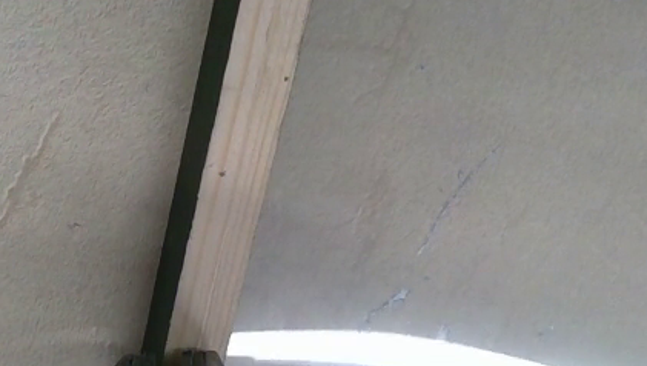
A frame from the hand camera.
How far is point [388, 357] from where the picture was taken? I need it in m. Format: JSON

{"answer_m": 0.191}

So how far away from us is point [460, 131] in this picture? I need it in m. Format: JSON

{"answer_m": 0.183}

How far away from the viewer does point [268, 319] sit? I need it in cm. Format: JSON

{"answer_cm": 17.2}

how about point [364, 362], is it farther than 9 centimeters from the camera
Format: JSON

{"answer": true}

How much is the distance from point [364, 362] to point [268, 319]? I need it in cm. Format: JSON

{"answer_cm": 3.4}

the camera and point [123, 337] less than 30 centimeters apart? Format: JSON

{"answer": true}

